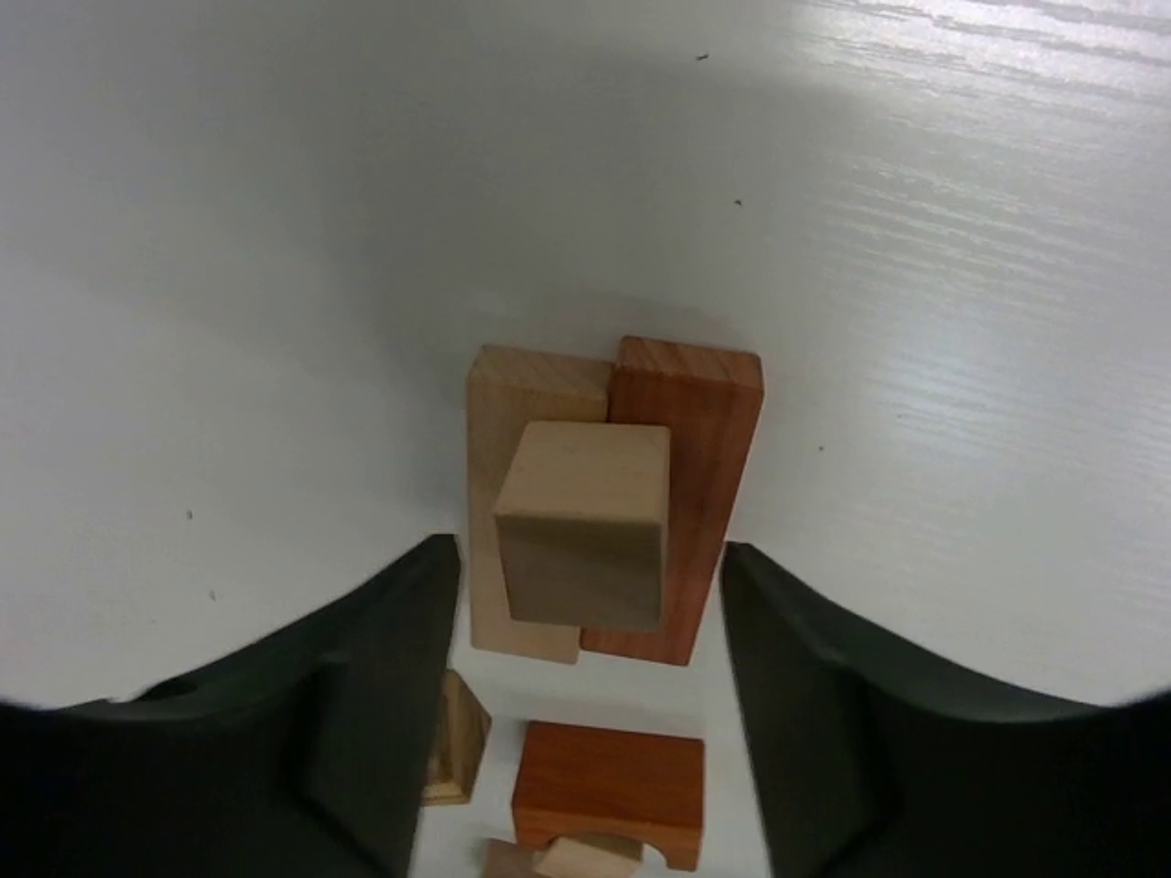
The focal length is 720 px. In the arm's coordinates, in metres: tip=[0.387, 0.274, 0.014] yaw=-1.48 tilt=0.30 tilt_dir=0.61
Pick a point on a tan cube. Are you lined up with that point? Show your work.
Tan cube: at (582, 498)
Where the gripper would land: (585, 552)
Gap right in the picture ≈ 0.001 m
Gap up in the picture ≈ 0.023 m
Picture right, in the arm's axes = (cos(yaw), sin(yaw)) = (cos(-1.48), sin(-1.48)) = (0.091, -0.996)
Picture up, in the arm's axes = (-sin(yaw), cos(yaw)) = (0.996, 0.091)
Move = gap right × picture right + gap up × picture up = 0.001 × (0.091, -0.996) + 0.023 × (0.996, 0.091) = (0.023, 0.001) m
Goal = tip + move = (0.387, 0.274) + (0.023, 0.001) = (0.410, 0.275) m
Length of the move = √(0.023² + 0.001²) = 0.023 m
Lined up (within 0.02 m)? 0.023 ≥ 0.02, so no
